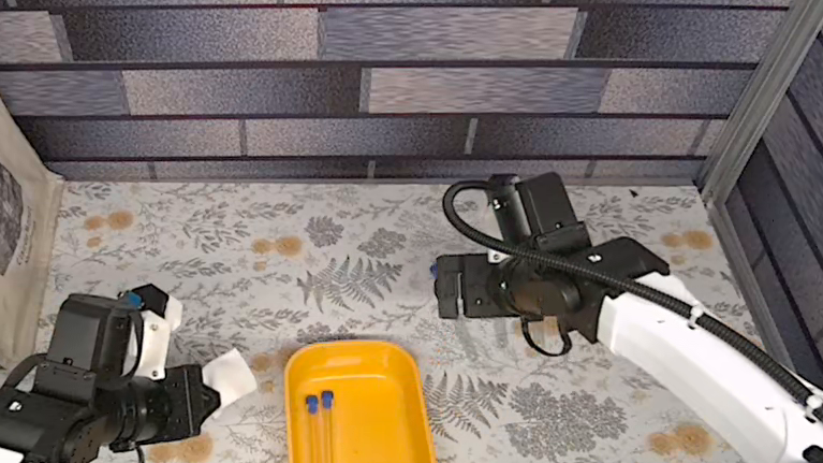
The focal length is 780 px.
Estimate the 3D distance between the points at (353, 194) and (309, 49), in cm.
24.3
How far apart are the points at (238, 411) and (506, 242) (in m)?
0.437
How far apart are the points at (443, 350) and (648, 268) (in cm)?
45.3
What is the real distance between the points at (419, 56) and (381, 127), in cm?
13.5
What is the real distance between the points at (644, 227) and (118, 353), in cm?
87.5
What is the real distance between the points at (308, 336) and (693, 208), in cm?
64.6
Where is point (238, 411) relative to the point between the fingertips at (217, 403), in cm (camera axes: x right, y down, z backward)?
0.7, 4.5, -18.0
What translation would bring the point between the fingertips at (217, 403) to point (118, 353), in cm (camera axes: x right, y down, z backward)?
-6.4, -7.2, 16.2
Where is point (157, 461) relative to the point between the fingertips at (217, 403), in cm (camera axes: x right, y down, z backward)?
-8.8, 9.7, -13.9
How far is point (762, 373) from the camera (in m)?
0.512
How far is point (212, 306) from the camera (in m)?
1.087
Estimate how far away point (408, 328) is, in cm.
106.5
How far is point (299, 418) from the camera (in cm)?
97.5
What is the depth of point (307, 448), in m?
0.947
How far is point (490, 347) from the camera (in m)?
1.046
